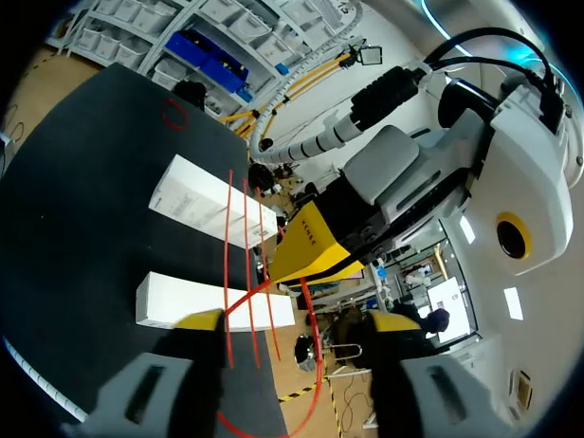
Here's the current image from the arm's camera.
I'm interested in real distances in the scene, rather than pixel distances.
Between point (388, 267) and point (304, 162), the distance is 14 ft.
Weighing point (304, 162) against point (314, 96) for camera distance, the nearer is point (314, 96).
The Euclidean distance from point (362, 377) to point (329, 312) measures 4 ft.
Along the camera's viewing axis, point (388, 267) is 17 ft out.
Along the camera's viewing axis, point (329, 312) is 7 ft out.
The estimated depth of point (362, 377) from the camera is 7 ft.
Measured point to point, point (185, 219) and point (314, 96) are 8 ft apart.
